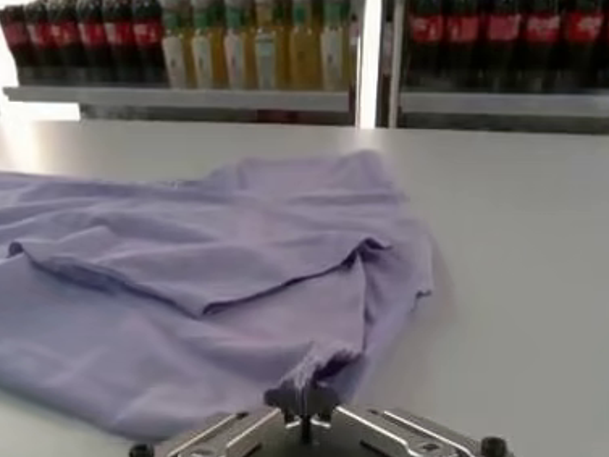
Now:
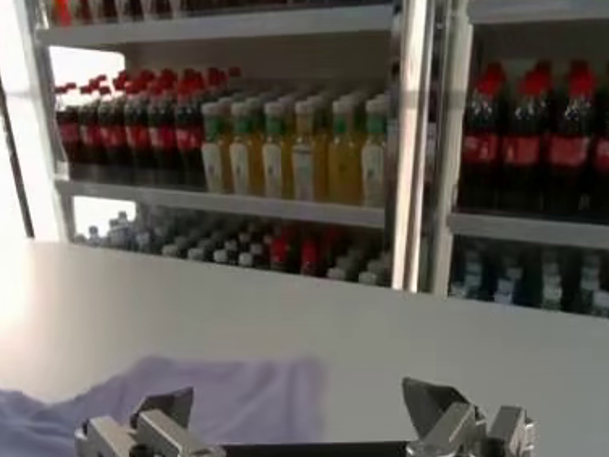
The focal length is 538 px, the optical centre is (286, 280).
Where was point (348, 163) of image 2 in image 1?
[307, 50]
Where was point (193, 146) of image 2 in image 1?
[152, 40]
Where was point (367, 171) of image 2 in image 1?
[326, 57]
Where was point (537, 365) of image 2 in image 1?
[513, 161]
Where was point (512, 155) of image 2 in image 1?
[456, 34]
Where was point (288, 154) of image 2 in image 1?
[250, 44]
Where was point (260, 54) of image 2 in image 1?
out of view
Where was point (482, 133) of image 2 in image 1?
[429, 15]
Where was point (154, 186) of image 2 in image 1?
[114, 85]
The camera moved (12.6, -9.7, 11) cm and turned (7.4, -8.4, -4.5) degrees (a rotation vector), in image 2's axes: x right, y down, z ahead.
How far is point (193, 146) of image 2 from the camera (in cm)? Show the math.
Match in image 1: (152, 40)
Lens distortion: small
Corrected for the turn = (152, 40) rotated by (-7.4, 8.4, 4.5) degrees = (253, 117)
Disparity in x = 253 - 193 = 60 px
Pixels from centre = 253 - 286 = -33 px
Depth = (focal length * move right - pixels from centre * move ahead) / disparity = (538 * 12.6 - (-33) * 11) / 60 = (6778.8 - (-363)) / 60 = 7141.8 / 60 = 119.0 cm
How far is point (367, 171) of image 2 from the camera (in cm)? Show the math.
Match in image 1: (326, 57)
Lens distortion: small
Corrected for the turn = (326, 57) rotated by (-7.4, 8.4, 4.5) degrees = (418, 137)
Disparity in x = 418 - 367 = 51 px
Pixels from centre = 418 - 286 = 132 px
Depth = (focal length * move right - pixels from centre * move ahead) / disparity = (538 * 12.6 - 132 * 11) / 51 = (6778.8 - 1452) / 51 = 5326.8 / 51 = 104.4 cm
